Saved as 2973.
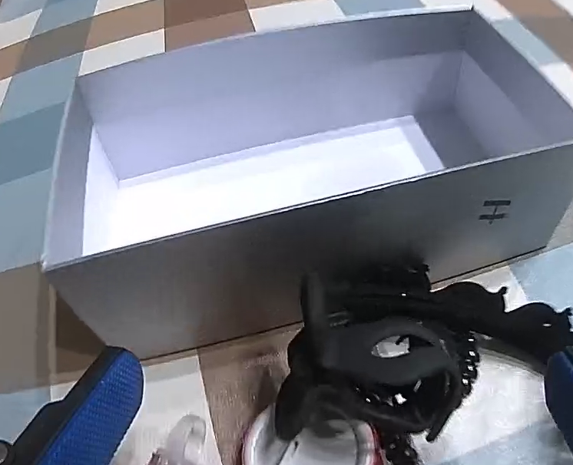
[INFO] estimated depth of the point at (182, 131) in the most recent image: 8 inches
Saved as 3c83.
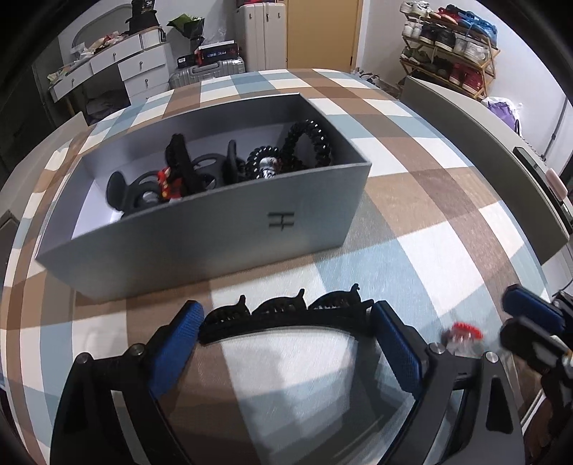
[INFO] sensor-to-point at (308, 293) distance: 5 inches
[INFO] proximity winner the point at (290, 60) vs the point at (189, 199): The point at (189, 199)
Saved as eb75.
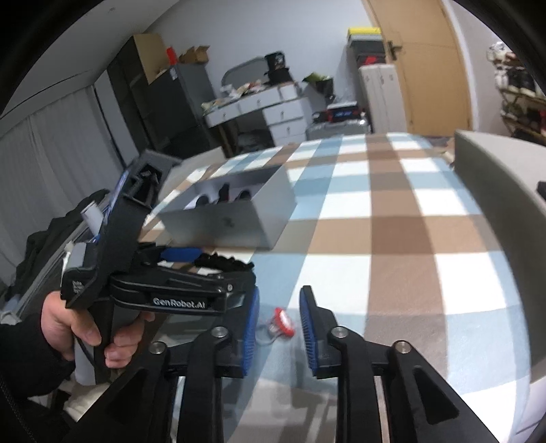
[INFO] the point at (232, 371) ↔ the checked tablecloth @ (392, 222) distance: 8 inches
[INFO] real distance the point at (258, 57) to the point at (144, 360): 94 inches
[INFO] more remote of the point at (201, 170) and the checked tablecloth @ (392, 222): The point at (201, 170)
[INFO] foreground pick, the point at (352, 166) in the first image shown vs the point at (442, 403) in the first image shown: The point at (442, 403) in the first image shown
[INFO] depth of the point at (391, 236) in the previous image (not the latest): 6 inches
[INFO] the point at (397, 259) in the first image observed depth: 6 inches
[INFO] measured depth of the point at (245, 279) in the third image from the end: 6 inches
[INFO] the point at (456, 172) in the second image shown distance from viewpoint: 8 inches
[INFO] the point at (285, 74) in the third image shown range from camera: 55 inches
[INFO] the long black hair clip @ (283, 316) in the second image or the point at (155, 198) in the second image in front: The long black hair clip @ (283, 316) in the second image
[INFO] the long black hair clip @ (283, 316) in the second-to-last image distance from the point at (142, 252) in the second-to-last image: 3 inches
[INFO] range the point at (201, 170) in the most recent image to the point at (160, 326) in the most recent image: 24 inches
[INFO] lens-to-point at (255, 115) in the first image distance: 8 inches
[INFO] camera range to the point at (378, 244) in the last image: 7 inches
